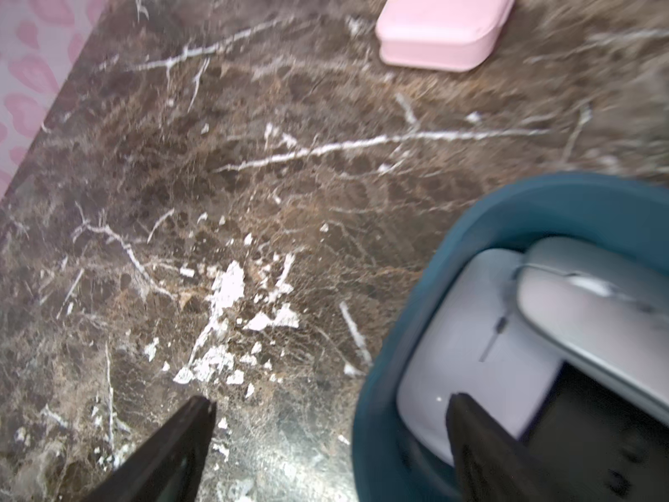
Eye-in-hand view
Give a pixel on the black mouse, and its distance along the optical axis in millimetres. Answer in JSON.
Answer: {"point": null, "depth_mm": null}
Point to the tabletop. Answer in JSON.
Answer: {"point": [232, 195]}
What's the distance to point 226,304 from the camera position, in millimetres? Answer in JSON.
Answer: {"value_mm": 235}
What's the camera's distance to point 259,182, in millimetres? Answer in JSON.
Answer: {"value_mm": 261}
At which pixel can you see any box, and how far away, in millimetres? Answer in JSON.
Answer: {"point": [578, 195], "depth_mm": 123}
